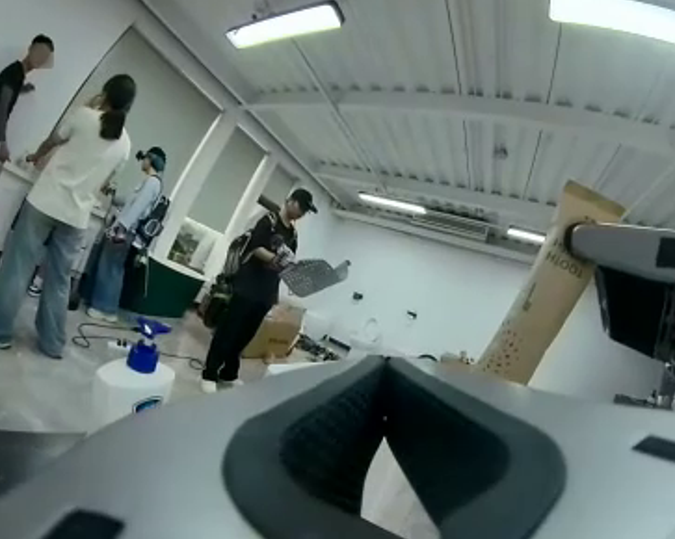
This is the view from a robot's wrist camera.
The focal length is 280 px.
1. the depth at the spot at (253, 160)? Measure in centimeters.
397.8 cm.
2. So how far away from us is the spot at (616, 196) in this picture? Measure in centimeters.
206.0 cm.
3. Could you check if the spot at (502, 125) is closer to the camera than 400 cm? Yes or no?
Yes.
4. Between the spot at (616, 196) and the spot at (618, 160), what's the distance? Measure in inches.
25.5 in.
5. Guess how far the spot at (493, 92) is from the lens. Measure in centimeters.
173.8 cm.
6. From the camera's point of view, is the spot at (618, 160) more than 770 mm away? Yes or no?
Yes.
